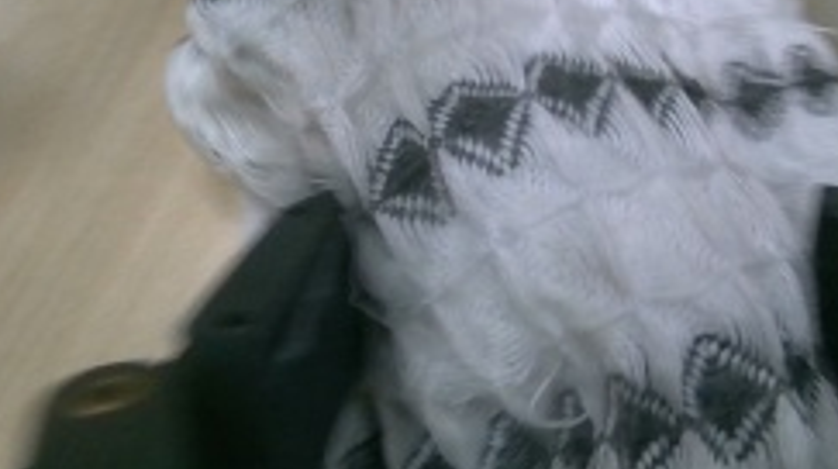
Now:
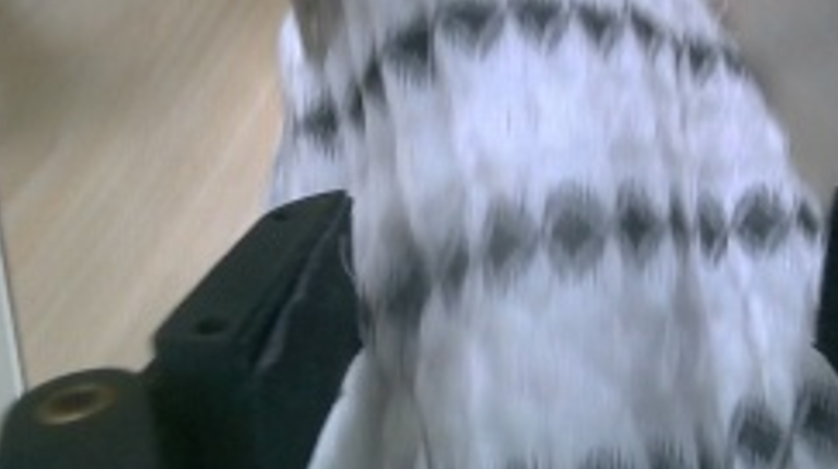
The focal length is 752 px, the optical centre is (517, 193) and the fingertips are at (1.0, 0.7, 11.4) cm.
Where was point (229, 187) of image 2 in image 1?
[176, 233]
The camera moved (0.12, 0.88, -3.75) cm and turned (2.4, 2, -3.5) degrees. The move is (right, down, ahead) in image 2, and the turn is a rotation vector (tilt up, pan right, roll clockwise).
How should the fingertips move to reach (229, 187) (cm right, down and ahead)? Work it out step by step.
In image 1: (176, 233)
Lens distortion: small
Without the rotation = (176, 233) rotated by (-2.4, -2, 3.5) degrees = (140, 243)
Disparity in x = 140 - 229 = -89 px
Pixels from centre = 140 - 517 = -377 px
Depth = (focal length * move right - pixels from centre * move ahead) / disparity = (752 * 0.12 - (-377) * (-3.75)) / (-89) = (90.24 - 1413.75) / (-89) = -1323.51 / (-89) = 14.9 cm
Right of the camera = (x - centre x) * depth / focal length = (229 - 517) * 14.9 / 752 = -5.7 cm
Down from the camera = (y - centre y) * depth / focal length = (187 - 193) * 14.9 / 752 = -0.1 cm
Offset = (right, down, depth) - fingertips = (-5.7, -0.1, 14.9) - (1.0, 0.7, 11.4) = (-6.7, -0.8, 3.5) cm
Would closing now pinch that exact spot? no
